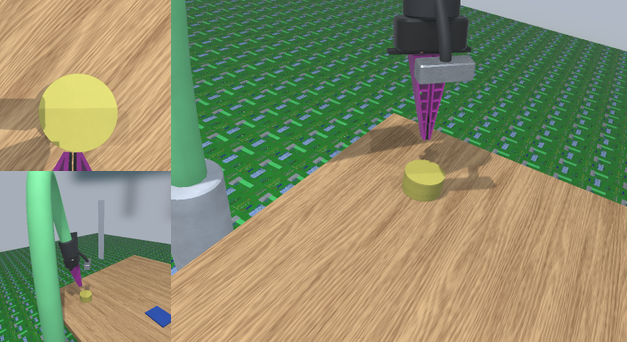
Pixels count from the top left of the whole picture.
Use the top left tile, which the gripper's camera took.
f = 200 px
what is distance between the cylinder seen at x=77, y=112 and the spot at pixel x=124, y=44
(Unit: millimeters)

80

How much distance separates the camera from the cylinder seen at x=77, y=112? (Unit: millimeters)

154

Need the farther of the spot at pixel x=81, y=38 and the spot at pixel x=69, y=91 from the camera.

spot at pixel x=81, y=38

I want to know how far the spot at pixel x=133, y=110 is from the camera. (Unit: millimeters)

186

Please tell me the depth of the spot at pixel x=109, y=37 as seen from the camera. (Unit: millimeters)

188

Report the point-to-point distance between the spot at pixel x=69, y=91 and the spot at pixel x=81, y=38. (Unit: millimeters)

60

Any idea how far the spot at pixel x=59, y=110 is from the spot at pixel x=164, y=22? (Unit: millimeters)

132

